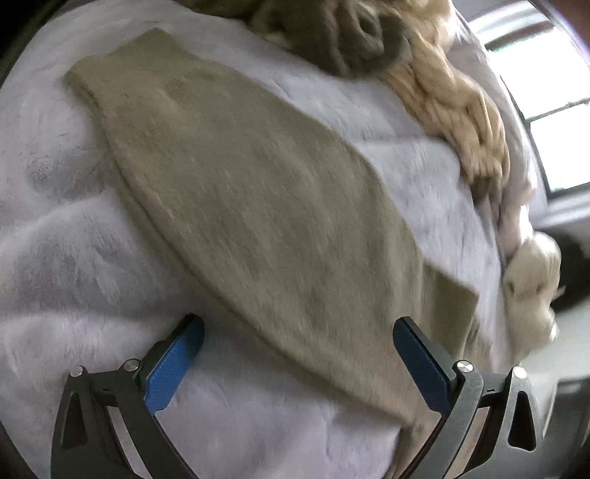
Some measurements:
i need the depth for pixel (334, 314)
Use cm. 11.9 cm.
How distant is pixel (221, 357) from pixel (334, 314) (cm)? 6.3 cm.
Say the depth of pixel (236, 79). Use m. 0.118 m.
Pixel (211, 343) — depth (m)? 0.092 m.
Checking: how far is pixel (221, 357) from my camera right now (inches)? 3.6 in.
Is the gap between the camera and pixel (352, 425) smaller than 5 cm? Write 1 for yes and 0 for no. 0
